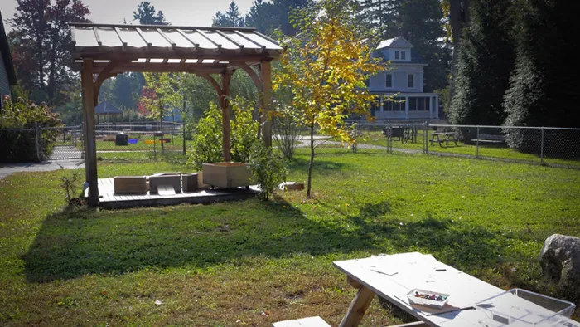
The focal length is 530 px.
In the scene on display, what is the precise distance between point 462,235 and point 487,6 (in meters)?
21.3

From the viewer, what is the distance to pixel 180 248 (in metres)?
6.94

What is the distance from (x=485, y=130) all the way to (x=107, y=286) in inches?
894

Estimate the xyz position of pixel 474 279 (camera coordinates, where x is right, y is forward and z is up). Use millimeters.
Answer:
(1251, 3582, -784)

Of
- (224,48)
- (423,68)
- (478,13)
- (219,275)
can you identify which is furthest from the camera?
(423,68)

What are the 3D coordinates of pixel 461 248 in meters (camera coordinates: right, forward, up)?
(2.21, 6.82, -1.10)

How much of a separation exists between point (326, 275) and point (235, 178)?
537 cm

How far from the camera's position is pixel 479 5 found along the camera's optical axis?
2566 cm

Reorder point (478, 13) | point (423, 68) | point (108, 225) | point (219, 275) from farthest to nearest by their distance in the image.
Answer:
1. point (423, 68)
2. point (478, 13)
3. point (108, 225)
4. point (219, 275)

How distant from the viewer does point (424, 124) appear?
22141mm

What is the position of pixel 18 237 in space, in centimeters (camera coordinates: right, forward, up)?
(-393, 764, -107)

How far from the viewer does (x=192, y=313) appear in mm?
4797

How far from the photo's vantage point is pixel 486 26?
1019 inches

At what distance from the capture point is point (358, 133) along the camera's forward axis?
40.9 ft

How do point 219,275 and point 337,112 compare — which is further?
point 337,112

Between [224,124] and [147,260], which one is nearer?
[147,260]

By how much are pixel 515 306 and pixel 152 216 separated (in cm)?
702

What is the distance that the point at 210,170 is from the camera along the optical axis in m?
11.0

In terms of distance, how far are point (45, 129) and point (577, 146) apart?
19254 mm

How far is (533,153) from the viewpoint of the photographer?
20078mm

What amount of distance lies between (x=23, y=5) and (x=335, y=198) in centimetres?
4912

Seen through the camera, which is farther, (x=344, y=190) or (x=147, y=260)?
(x=344, y=190)

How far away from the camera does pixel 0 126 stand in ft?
66.5
